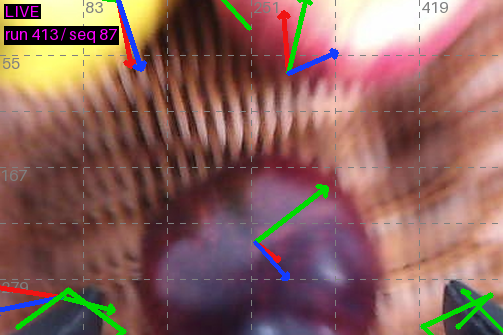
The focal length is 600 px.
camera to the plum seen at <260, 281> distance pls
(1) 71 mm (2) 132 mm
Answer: 2
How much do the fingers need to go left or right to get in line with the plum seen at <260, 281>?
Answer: Left 4 mm.
